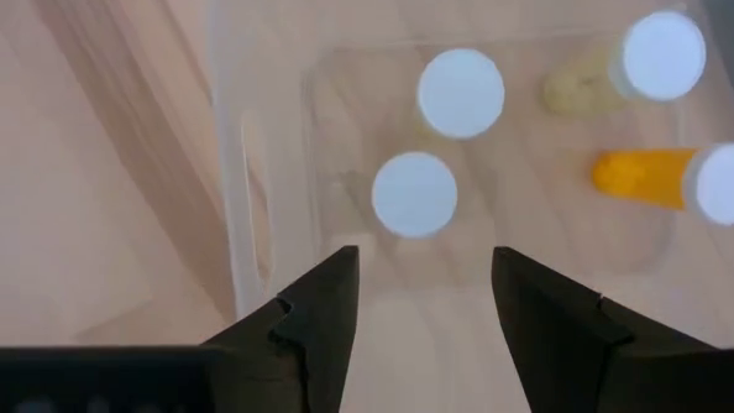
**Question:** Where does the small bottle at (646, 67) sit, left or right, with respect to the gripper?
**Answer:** right

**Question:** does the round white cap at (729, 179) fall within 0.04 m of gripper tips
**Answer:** No

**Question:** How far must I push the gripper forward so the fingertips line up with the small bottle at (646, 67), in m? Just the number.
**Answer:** 0.027

